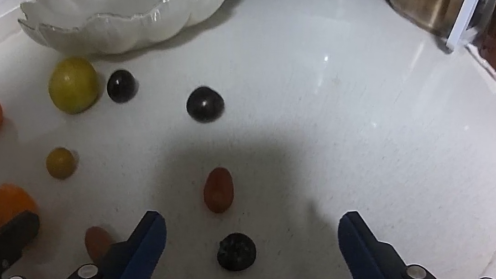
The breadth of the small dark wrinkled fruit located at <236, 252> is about 2.1 cm.
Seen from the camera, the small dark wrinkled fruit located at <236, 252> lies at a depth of 14.2 cm.
